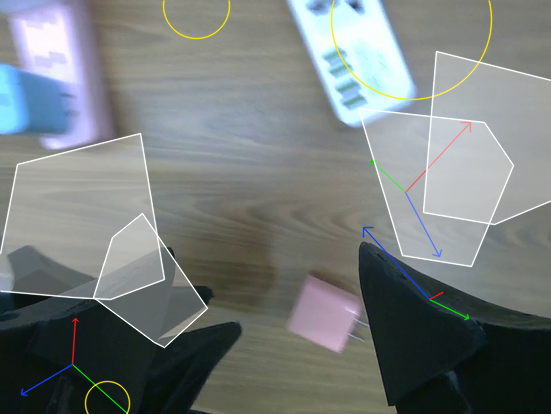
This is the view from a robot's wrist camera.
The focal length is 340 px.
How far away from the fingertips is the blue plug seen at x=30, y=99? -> ~19.5 cm.
